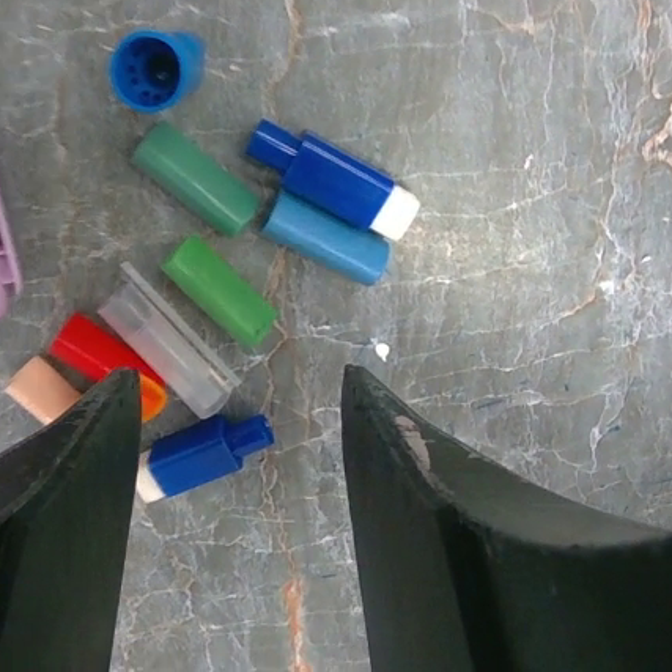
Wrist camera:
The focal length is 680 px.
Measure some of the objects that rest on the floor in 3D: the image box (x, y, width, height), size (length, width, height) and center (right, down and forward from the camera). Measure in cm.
- blue plastic cap: [109, 30, 96, 83], [1.6, 1.4, 3.1], [-3.5, -5.5, 13.6] cm

